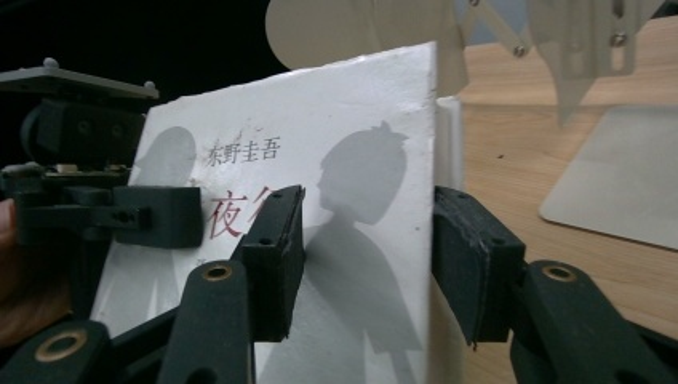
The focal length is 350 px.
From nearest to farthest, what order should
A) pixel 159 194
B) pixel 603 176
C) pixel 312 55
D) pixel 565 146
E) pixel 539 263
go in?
pixel 539 263
pixel 159 194
pixel 603 176
pixel 565 146
pixel 312 55

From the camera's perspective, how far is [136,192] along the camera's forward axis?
0.424ft

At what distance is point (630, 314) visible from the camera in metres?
0.151

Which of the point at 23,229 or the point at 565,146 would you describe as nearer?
the point at 23,229

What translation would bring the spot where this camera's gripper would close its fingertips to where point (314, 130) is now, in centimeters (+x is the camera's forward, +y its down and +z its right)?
(1.5, -2.9, -1.8)

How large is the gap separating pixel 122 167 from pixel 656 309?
281 mm

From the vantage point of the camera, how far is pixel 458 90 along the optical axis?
34.0cm

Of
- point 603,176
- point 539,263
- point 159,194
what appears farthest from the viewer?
point 603,176

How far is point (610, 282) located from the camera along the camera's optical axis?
0.539ft

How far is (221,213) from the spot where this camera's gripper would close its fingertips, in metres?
0.064

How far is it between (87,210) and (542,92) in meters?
0.360

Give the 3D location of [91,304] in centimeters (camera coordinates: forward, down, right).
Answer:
(17.5, 5.7, -12.5)

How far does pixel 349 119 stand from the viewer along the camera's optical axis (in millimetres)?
118

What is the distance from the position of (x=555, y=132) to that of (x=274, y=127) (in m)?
0.235

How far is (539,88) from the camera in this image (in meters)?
0.330

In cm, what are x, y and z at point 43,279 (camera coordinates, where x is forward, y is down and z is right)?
(17.9, 4.5, -15.2)

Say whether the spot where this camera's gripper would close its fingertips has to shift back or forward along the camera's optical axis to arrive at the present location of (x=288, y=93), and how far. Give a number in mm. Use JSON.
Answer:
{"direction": "forward", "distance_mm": 32}

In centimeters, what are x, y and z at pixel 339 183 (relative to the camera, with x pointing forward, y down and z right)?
(10.9, -0.3, 0.0)

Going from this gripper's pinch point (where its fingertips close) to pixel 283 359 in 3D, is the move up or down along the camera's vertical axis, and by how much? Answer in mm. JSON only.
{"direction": "down", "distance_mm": 41}

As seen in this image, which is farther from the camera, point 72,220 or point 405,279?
point 72,220

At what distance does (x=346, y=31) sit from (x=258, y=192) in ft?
0.776

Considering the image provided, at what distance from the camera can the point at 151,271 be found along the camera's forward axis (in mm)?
159

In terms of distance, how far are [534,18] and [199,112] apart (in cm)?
18.5

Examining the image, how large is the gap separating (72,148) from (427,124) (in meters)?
0.189

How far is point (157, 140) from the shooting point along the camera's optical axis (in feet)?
0.586

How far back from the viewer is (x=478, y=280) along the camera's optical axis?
7.1cm

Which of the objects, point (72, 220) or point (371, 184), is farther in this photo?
point (72, 220)
